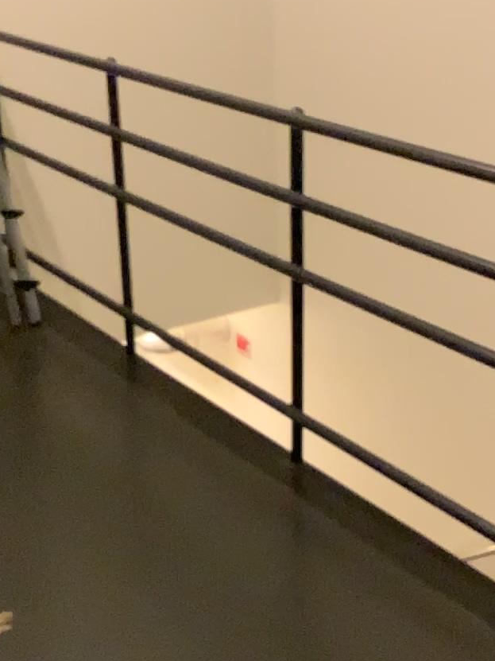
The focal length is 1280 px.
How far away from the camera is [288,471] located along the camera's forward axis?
312 centimetres

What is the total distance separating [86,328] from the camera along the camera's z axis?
4.32 meters

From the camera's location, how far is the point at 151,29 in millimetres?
4862

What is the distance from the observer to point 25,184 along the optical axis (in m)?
4.70

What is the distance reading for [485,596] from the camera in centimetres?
262

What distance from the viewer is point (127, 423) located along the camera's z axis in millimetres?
3537

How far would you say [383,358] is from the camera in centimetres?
469

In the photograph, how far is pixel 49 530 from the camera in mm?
2979

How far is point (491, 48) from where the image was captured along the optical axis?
4.10 m
